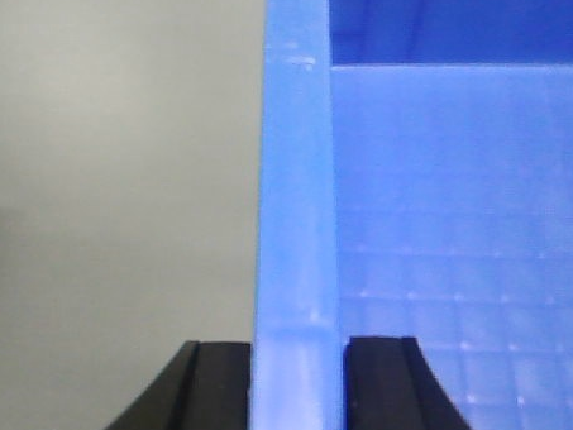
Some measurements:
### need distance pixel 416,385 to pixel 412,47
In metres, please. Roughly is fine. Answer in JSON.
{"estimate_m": 0.55}

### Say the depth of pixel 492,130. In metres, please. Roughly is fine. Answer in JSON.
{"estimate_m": 0.51}

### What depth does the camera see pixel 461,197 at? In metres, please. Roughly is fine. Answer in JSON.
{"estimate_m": 0.46}

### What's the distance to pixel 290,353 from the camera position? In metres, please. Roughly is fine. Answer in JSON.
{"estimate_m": 0.11}

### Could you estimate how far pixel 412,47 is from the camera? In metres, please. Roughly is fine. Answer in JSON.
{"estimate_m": 0.61}

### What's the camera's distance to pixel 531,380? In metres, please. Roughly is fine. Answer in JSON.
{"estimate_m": 0.26}

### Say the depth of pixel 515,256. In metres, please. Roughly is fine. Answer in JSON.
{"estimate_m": 0.40}

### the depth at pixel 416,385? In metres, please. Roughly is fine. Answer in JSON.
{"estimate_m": 0.10}

